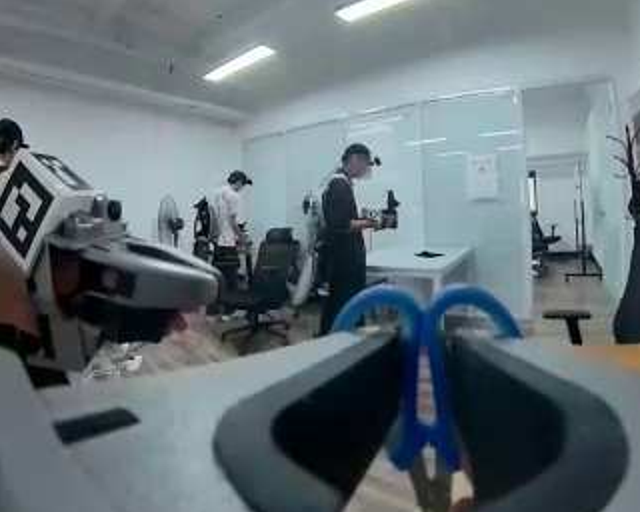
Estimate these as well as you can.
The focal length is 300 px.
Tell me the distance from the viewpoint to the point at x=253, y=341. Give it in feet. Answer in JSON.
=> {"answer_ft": 10}
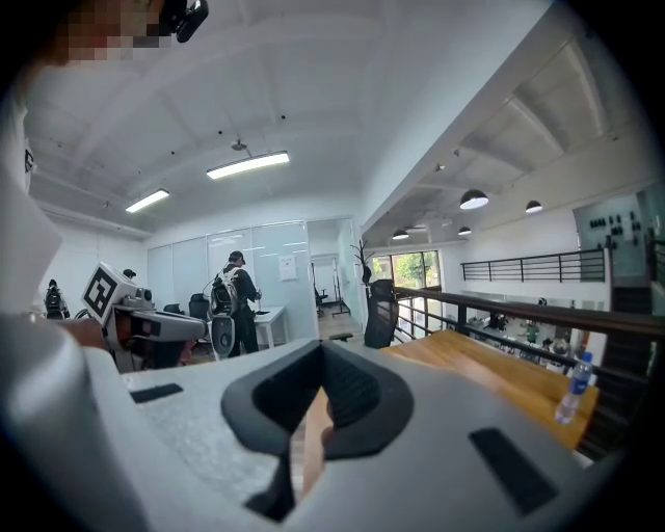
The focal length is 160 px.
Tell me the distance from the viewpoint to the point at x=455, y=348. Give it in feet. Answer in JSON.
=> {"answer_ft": 2}
